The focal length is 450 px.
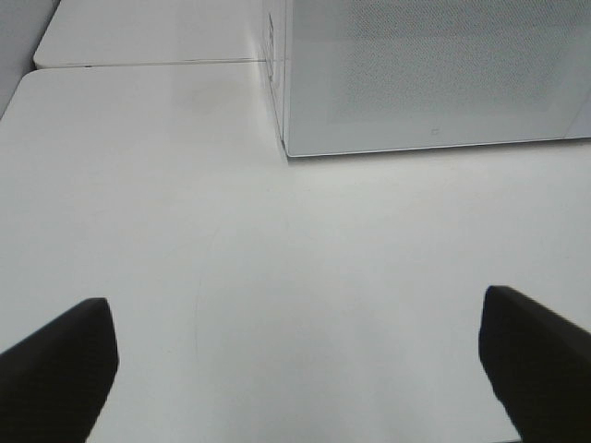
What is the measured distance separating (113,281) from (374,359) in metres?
0.202

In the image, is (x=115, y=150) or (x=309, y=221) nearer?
(x=309, y=221)

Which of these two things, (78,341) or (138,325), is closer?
(78,341)

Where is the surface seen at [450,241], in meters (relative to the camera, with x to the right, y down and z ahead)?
(0.131, 0.034, 0.384)

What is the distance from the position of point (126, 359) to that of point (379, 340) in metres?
0.174

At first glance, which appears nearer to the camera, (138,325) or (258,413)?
(258,413)

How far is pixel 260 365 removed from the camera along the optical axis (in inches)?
12.16

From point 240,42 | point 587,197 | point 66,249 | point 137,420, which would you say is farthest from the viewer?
point 240,42

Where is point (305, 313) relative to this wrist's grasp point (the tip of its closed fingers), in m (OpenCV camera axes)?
(0.008, 0.051, 0.215)

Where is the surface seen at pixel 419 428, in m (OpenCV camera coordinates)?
(0.078, 0.141, 0.285)

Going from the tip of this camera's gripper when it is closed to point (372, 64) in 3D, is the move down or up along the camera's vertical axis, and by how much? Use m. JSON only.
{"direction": "up", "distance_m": 0.142}

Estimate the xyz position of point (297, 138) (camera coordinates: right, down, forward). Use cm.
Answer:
(0.4, -5.7, 41.5)

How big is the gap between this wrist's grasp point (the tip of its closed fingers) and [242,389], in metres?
0.203

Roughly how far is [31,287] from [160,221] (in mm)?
105

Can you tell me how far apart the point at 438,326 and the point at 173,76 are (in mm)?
393

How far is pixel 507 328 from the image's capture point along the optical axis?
10.7 cm

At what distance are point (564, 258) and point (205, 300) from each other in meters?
0.289

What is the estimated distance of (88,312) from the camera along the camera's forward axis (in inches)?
4.19

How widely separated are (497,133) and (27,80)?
0.502 metres

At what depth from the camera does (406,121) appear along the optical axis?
0.415 meters

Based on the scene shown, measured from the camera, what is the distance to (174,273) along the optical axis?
356mm

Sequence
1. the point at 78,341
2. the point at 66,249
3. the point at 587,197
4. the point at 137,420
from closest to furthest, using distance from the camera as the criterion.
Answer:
the point at 78,341, the point at 137,420, the point at 66,249, the point at 587,197

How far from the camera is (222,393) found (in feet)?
0.972

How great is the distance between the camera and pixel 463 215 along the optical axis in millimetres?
403

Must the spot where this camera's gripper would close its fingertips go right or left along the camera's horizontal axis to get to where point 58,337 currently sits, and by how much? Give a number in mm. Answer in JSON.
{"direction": "left", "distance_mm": 49}

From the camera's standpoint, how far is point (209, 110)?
19.34 inches

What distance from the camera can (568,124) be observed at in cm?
44.0
